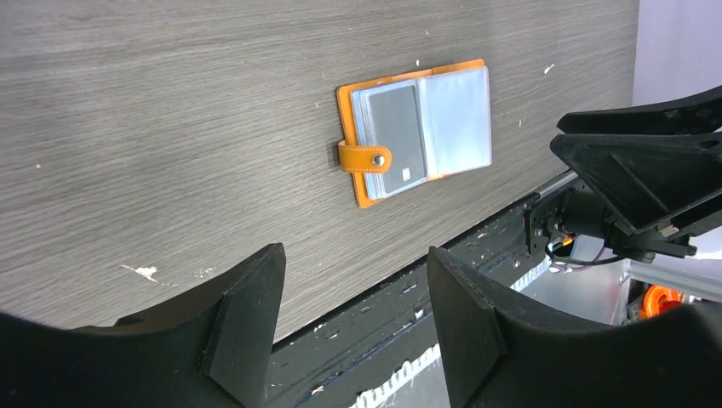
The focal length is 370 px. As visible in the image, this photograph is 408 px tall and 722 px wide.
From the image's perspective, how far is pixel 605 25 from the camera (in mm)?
543

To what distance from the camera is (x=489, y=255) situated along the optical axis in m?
0.464

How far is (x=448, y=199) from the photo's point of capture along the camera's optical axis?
1.302ft

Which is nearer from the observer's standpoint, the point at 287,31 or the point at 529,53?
the point at 287,31

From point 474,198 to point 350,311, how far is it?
0.643ft

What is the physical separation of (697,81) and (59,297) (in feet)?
2.825

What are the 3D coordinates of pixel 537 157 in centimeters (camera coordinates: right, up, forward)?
(23.7, 6.4, 49.3)

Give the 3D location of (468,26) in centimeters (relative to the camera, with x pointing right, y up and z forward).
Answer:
(10.9, 18.1, 37.0)

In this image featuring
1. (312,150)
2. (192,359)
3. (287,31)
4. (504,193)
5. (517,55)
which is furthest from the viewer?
(504,193)

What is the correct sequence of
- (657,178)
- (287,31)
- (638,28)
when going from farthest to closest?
(638,28)
(287,31)
(657,178)

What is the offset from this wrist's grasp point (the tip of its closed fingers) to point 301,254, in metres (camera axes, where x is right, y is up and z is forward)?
(-0.045, -0.022, 0.152)

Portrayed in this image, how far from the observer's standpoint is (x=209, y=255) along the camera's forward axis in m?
0.256

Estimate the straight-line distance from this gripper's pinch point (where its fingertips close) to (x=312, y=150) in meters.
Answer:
0.158

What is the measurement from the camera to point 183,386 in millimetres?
66

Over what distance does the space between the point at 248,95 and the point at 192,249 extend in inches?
4.41

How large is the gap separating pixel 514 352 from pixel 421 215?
0.313 metres

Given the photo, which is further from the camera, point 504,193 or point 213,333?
point 504,193

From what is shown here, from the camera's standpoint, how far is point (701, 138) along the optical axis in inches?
8.15

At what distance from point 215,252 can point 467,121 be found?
24.9cm

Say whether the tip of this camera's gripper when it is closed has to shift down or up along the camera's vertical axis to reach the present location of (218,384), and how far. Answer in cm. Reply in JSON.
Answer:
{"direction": "down", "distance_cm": 2.2}

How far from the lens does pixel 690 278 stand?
707 millimetres

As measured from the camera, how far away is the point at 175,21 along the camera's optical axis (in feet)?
0.723

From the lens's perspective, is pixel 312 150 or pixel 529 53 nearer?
pixel 312 150

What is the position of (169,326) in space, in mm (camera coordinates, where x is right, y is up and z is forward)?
(-33, -21, 64)

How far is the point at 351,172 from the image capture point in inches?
12.43

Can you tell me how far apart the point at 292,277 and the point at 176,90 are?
160 millimetres

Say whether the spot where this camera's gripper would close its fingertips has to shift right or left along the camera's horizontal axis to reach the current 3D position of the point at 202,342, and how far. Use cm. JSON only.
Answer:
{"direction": "left", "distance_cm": 2.9}
